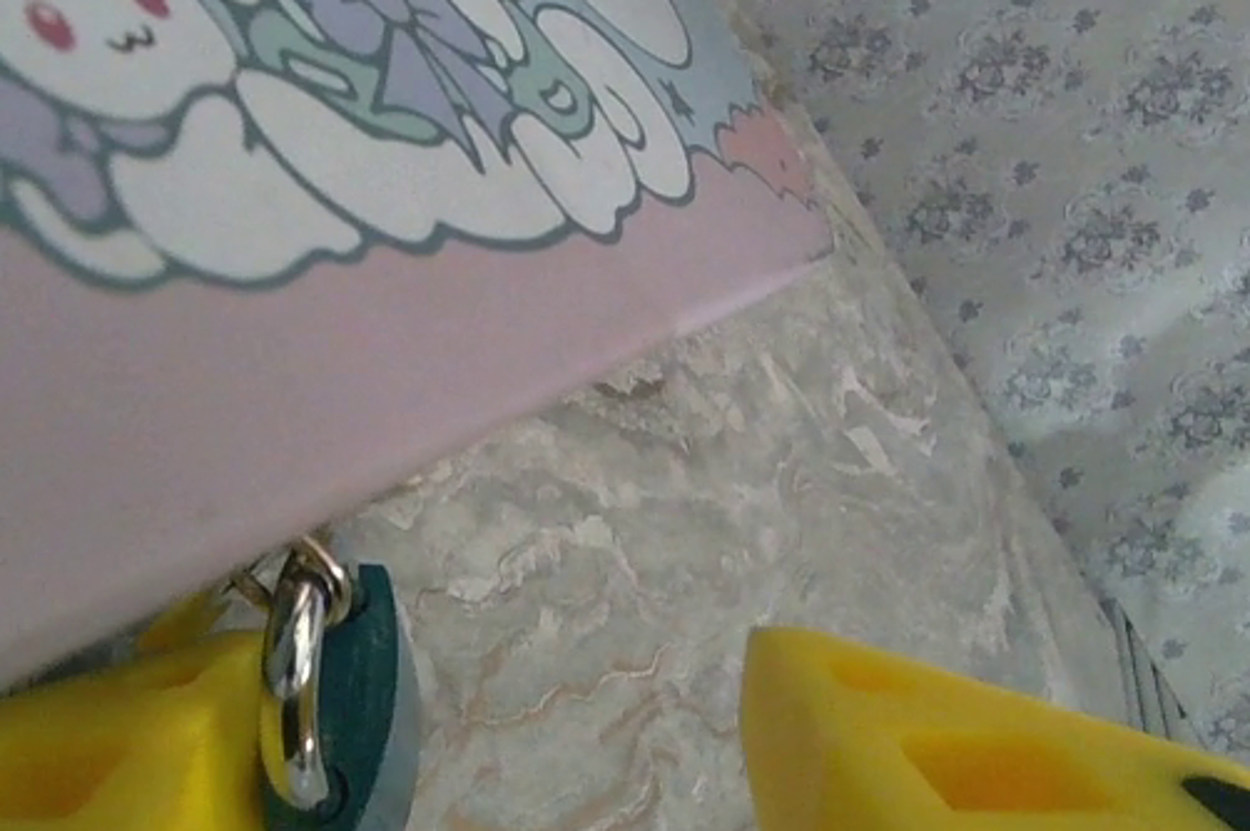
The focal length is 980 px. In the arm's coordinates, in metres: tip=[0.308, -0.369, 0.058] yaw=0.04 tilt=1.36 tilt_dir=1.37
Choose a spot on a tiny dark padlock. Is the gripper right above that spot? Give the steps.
Tiny dark padlock: pixel (349, 725)
Going straight down, the gripper lands at: (255, 787)
Gap right in the picture ≈ -0.011 m, after correcting for the viewing angle (in raw pixels, the point is right of the landing spot)
Gap up in the picture ≈ -0.005 m, after correcting for the viewing angle (in raw pixels, the point is above the landing spot)
Picture right, in the arm's axes = (cos(yaw), sin(yaw)) = (cos(0.04), sin(0.04)) = (0.999, 0.040)
Picture up, in the arm's axes = (-sin(yaw), cos(yaw)) = (-0.040, 0.999)
Move = gap right · picture right + gap up · picture up = -0.011 · (0.999, 0.040) + (-0.005) · (-0.040, 0.999) = (-0.011, -0.005) m
Goal = tip + move = (0.308, -0.369) + (-0.011, -0.005) = (0.297, -0.374) m
Length of the move = √((-0.011)² + (-0.005)²) = 0.012 m
Lined up (within 0.02 m)? 0.012 < 0.02, so yes
